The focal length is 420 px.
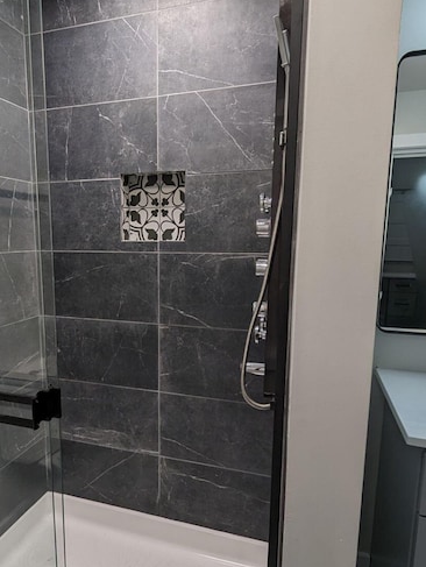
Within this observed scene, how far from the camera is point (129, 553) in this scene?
1847mm

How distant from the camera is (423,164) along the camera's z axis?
5.32ft

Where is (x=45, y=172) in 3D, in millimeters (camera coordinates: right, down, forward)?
(-483, -315, 1170)

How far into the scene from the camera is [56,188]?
74.0 inches

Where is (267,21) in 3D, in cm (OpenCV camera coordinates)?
(19, -97, 164)

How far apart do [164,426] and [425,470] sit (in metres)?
1.10

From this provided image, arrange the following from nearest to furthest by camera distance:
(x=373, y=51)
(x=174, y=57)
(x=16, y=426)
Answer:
(x=373, y=51) < (x=16, y=426) < (x=174, y=57)

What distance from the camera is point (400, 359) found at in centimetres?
168

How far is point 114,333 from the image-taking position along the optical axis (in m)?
1.89

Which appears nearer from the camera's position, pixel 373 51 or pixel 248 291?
pixel 373 51

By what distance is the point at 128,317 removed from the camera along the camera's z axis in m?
1.86

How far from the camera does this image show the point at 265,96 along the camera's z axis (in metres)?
1.65

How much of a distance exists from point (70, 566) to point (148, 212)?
5.23 ft

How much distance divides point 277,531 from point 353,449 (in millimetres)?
247

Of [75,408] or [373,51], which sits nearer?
[373,51]

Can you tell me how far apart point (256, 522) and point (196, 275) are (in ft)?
3.69

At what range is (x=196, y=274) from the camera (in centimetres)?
178

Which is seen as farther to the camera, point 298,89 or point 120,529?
point 120,529

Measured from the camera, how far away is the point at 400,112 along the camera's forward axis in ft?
5.29

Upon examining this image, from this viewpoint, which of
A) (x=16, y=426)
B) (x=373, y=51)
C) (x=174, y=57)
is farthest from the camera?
(x=174, y=57)

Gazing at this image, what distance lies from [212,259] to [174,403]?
2.21 feet

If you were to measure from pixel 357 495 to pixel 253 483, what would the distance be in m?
1.16

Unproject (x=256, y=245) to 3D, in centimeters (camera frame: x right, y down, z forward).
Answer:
(17, -15, 172)
